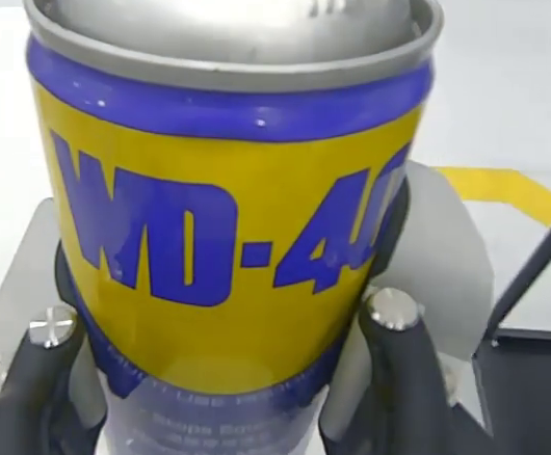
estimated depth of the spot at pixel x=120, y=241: 7.2 cm
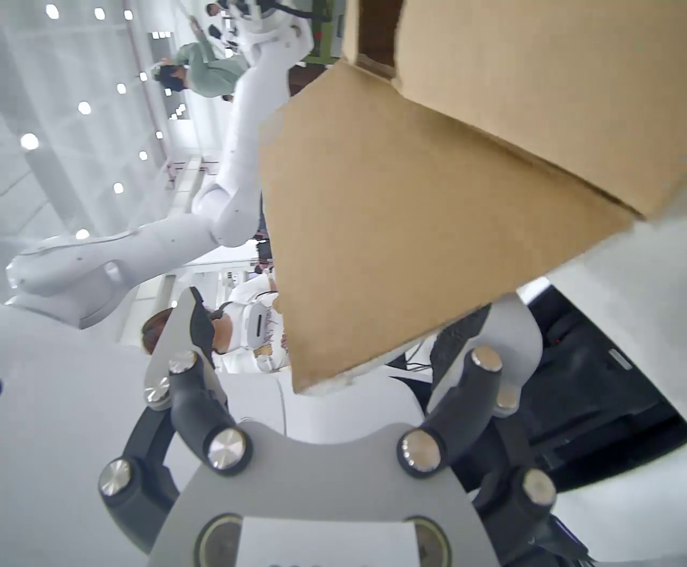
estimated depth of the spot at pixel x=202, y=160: 627.6 cm
